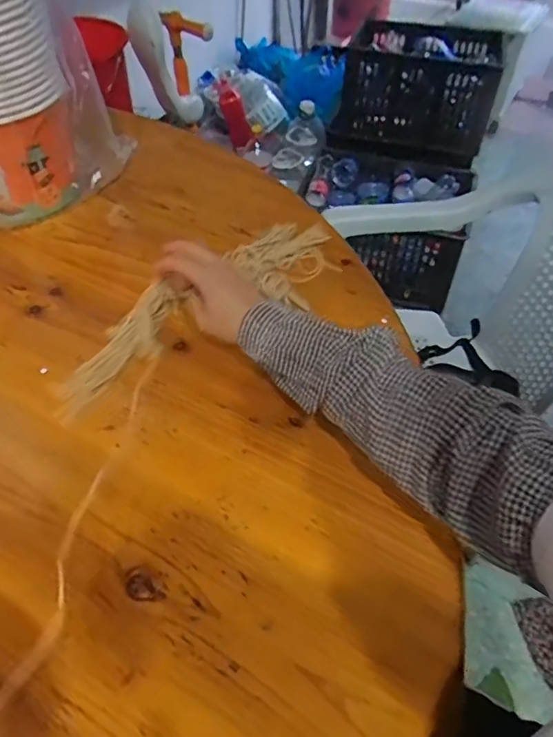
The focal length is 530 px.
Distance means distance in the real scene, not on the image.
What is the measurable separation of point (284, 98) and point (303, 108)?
0.299 meters

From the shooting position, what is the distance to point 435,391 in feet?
1.281

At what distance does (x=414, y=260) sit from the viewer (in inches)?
57.93

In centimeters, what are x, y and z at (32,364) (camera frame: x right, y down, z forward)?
(-23.5, -0.4, 50.6)

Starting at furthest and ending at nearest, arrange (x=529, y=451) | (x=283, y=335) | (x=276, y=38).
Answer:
(x=276, y=38)
(x=283, y=335)
(x=529, y=451)

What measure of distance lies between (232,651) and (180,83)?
4.845 ft

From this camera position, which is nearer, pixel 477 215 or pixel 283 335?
pixel 283 335

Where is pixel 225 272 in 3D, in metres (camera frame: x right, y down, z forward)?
(-0.049, -0.093, 0.506)

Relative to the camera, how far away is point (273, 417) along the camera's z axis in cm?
46.5

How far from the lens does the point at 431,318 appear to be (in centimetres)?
103.4

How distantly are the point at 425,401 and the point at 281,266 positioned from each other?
266 millimetres

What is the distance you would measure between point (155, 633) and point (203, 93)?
191.8cm

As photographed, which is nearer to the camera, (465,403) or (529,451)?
(529,451)

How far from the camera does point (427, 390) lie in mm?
393

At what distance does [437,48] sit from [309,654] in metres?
1.622

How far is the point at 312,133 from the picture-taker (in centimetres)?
161.5

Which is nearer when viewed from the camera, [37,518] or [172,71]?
[37,518]

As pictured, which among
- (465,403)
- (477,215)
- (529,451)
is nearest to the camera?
(529,451)

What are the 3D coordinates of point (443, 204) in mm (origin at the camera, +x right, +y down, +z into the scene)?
(304, -299, 957)

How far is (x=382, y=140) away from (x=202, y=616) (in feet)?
5.099

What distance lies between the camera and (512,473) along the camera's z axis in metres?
0.325

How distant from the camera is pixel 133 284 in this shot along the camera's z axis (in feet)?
1.871

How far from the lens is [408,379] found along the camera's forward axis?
40.3 centimetres
